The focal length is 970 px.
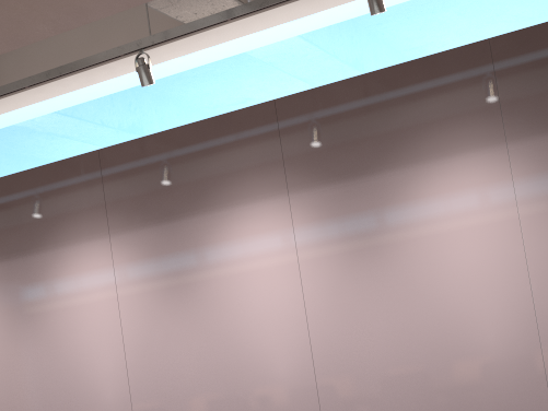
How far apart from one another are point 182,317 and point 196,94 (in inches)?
69.6

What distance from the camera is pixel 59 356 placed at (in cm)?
763

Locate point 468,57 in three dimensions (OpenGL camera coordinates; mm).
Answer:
(1257, 952, -6358)

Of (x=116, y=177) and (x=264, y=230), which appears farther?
(x=116, y=177)

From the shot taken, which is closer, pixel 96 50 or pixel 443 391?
pixel 443 391

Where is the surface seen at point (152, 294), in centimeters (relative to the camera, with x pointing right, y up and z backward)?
(-92, -67, -729)

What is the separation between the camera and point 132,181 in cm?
746

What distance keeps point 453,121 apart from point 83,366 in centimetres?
341

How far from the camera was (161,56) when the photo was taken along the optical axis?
302 inches

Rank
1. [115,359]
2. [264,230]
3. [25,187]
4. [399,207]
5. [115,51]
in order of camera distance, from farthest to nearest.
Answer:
[25,187], [115,359], [264,230], [399,207], [115,51]

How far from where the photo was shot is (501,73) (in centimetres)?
625

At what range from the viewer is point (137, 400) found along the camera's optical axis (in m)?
7.27

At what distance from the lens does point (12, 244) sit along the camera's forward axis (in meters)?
7.94

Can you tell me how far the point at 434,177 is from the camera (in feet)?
20.9

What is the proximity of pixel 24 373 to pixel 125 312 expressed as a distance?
43.5 inches

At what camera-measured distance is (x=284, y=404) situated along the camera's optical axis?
6718 mm

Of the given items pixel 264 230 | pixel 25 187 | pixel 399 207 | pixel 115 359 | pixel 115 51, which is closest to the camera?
pixel 115 51

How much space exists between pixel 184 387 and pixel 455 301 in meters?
2.15

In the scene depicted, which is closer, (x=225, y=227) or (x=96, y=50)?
(x=225, y=227)

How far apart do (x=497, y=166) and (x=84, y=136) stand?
3558 millimetres

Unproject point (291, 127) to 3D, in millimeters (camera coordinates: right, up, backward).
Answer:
(123, 546, -6887)

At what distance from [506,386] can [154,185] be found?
3.01 meters

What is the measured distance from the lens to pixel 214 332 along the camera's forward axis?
7.02 metres
